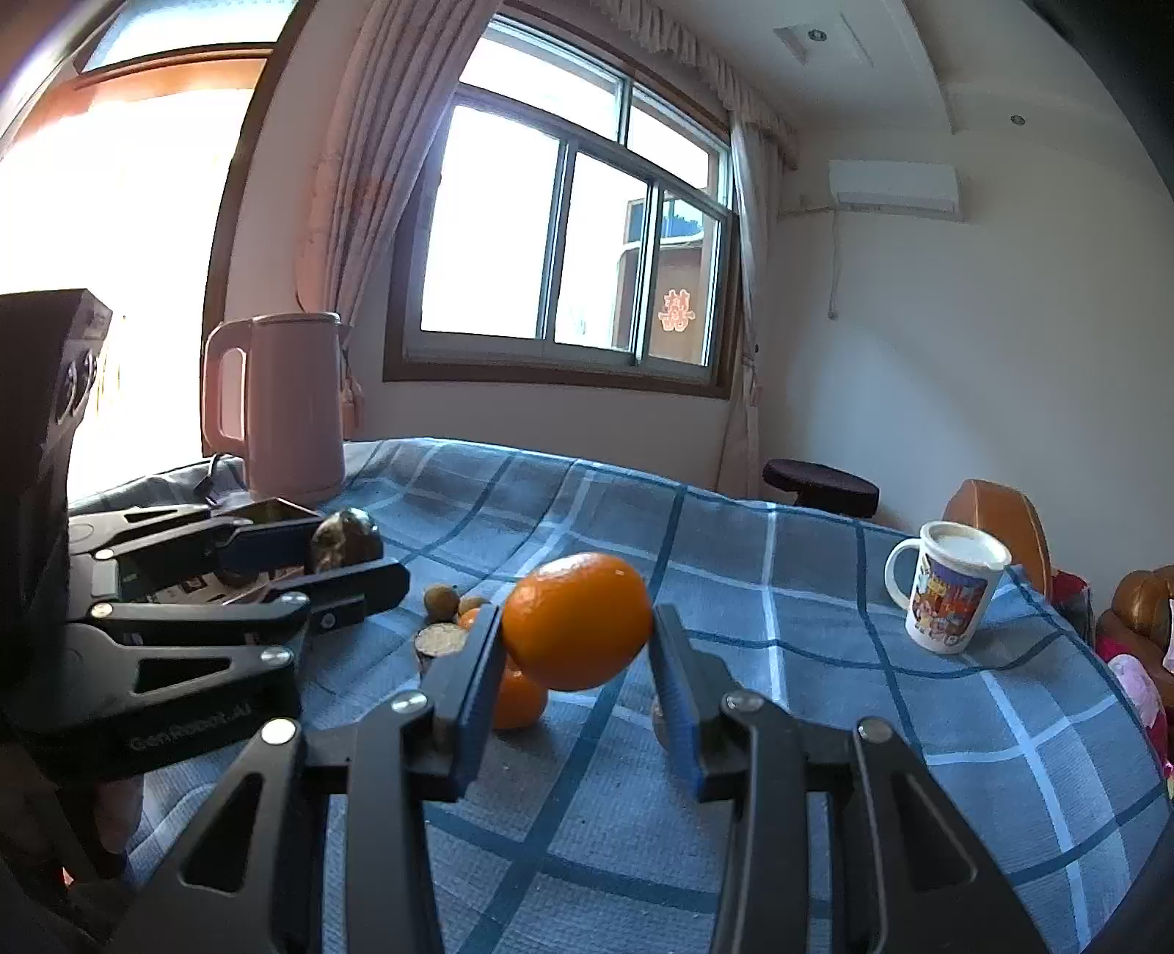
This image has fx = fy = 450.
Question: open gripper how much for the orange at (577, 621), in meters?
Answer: around 0.037 m

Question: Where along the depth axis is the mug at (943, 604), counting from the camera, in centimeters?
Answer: around 27.1 cm

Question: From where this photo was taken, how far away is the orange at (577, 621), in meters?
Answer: around 0.100 m

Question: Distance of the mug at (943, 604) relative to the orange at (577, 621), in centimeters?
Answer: around 35.6 cm

